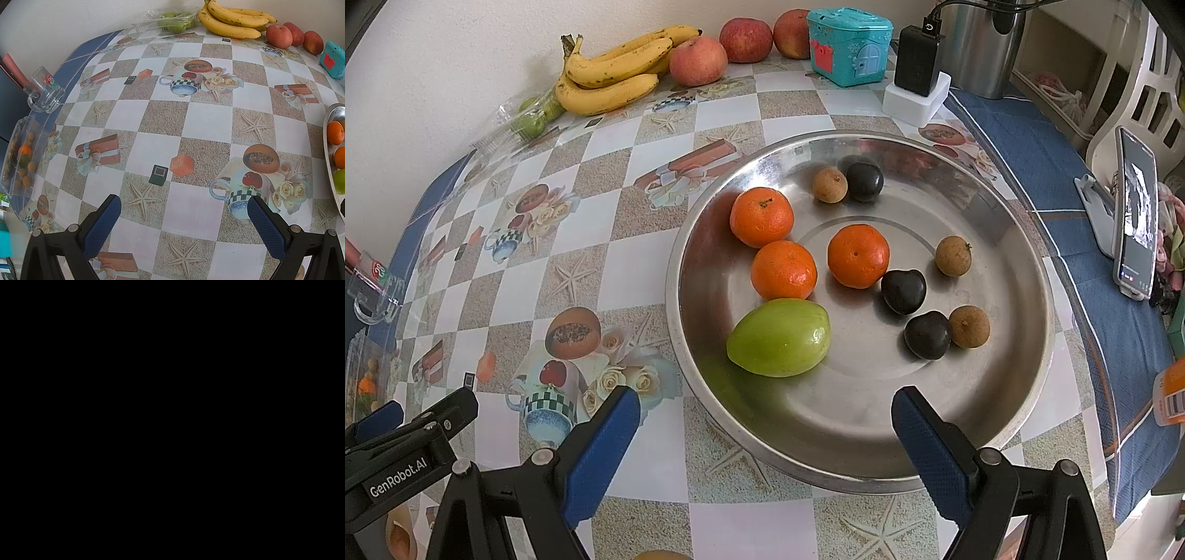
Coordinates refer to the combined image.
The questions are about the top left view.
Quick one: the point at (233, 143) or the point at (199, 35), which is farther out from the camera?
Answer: point at (199, 35)
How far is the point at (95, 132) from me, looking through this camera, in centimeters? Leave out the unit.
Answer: 24.1
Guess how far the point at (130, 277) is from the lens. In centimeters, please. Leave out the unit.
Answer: 13.2
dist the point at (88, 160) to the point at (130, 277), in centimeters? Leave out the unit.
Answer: 18.6
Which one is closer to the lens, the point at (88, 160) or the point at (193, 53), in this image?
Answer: point at (88, 160)
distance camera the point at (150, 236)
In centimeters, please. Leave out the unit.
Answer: 15.5
